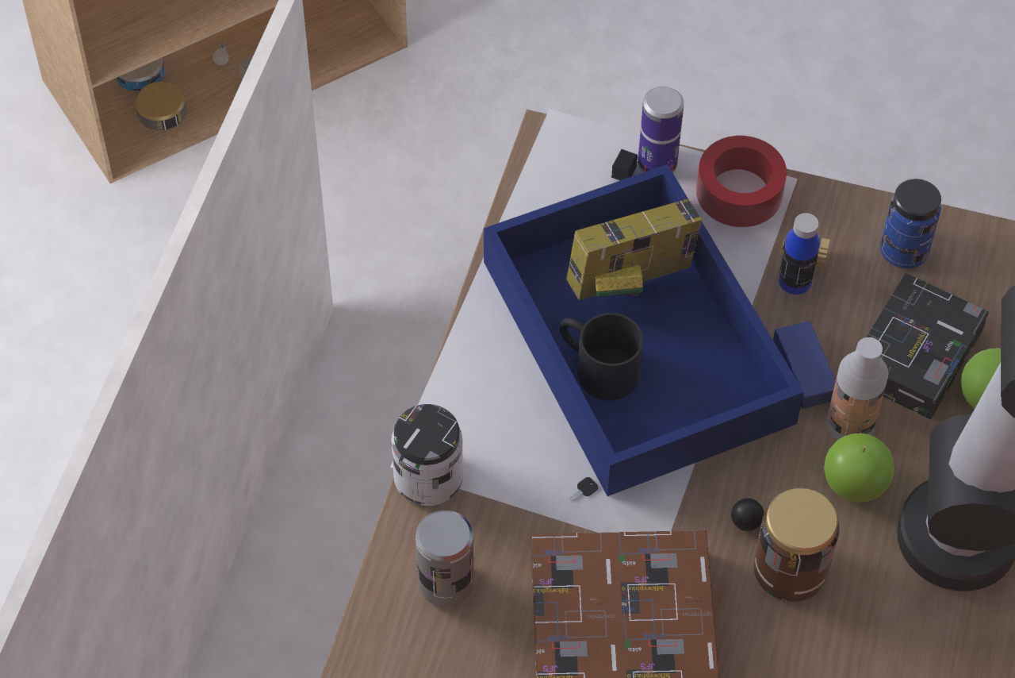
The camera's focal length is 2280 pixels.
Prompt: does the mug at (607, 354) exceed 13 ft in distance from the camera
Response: no

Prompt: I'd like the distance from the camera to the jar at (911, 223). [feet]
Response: 9.4

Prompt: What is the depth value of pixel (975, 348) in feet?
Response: 9.5

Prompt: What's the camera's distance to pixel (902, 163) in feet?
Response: 12.6

